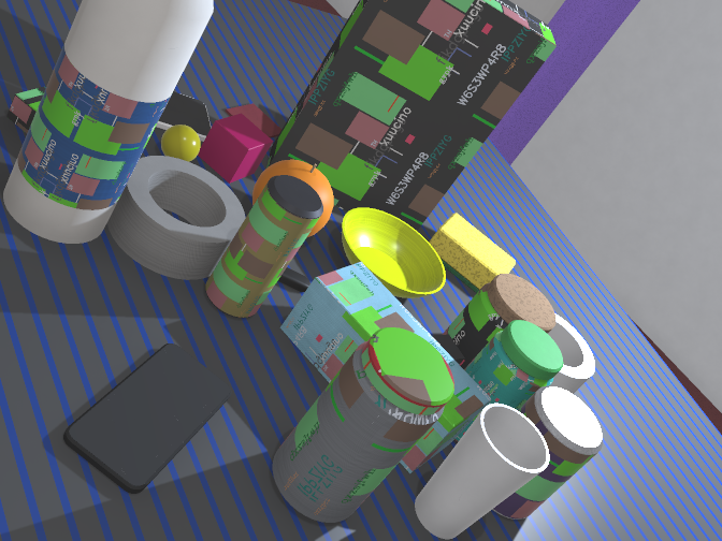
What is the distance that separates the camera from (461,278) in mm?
1078

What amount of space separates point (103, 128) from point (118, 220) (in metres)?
0.121

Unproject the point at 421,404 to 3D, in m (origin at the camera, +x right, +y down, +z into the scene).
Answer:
(0.042, 0.092, 0.615)

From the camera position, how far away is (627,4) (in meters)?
2.443

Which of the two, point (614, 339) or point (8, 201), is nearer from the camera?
point (8, 201)

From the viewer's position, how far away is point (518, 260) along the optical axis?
3.944 ft

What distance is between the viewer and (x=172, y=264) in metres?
0.800

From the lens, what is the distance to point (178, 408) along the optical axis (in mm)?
693

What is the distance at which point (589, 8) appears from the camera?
2405 millimetres

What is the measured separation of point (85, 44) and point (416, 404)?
14.06 inches

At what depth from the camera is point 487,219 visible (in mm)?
1242

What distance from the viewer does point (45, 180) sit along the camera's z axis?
2.398 ft

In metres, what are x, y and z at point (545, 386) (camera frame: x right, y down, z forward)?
(0.165, 0.104, 0.797)

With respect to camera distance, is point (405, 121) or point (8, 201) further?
point (405, 121)

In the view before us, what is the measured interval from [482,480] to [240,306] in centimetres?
26.3

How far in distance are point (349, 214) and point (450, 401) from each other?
288 millimetres

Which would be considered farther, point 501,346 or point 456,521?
point 501,346
